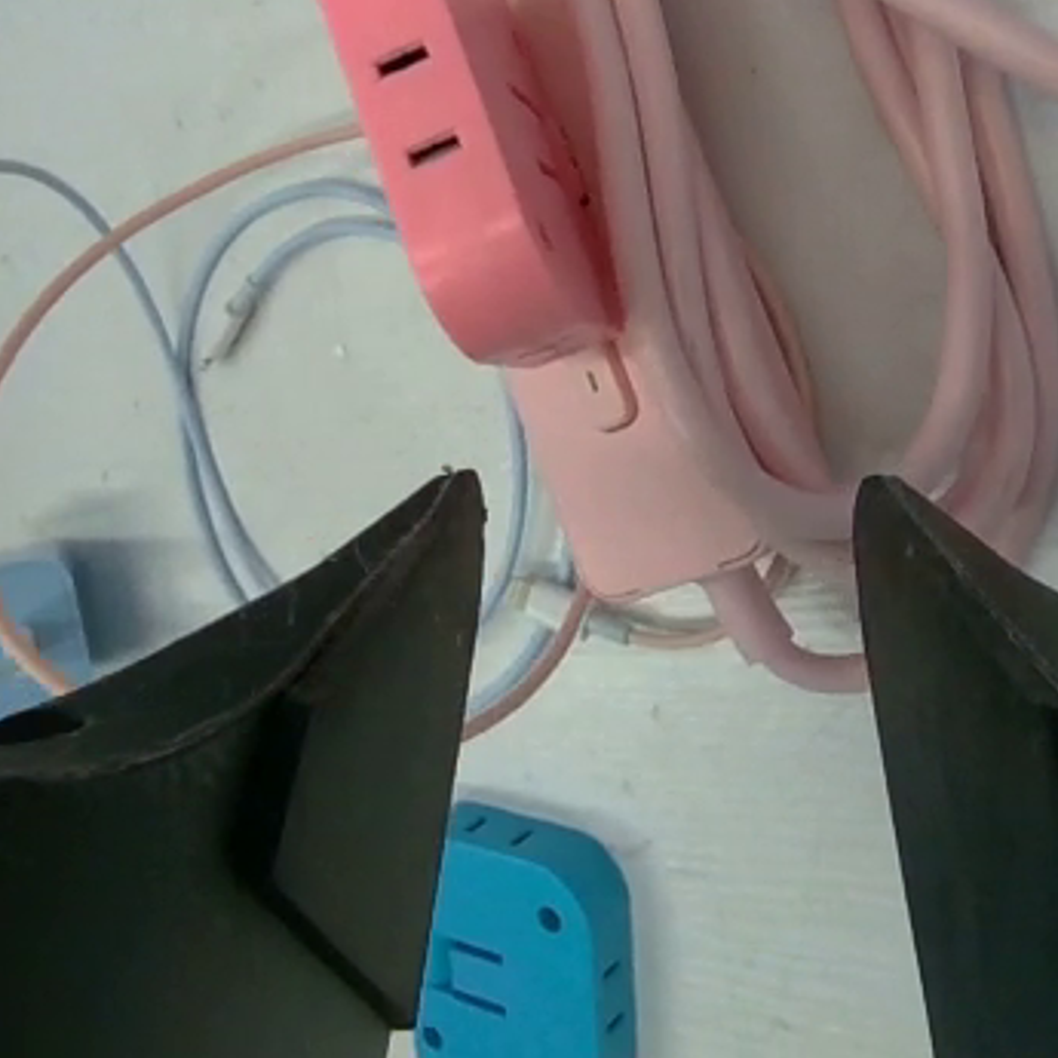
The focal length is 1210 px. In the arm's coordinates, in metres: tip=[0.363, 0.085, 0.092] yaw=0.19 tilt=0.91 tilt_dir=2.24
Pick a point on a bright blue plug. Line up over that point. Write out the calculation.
Bright blue plug: pixel (525, 982)
Going straight down, the gripper lands at: (834, 443)
Offset right in the picture: about -0.078 m
Offset up in the picture: about -0.128 m
Picture right, in the arm's axes = (cos(yaw), sin(yaw)) = (cos(0.19), sin(0.19)) = (0.982, 0.189)
Picture up, in the arm's axes = (-sin(yaw), cos(yaw)) = (-0.189, 0.982)
Move = offset right * picture right + offset up * picture up = -0.078 * (0.982, 0.189) + (-0.128) * (-0.189, 0.982) = (-0.052, -0.140) m
Target = tip + move = (0.363, 0.085) + (-0.052, -0.140) = (0.311, -0.055) m
Length of the move = sqrt((-0.052)^2 + (-0.140)^2) = 0.149 m
Already lined up (within 0.02 m)? 0.149 >= 0.02, so no
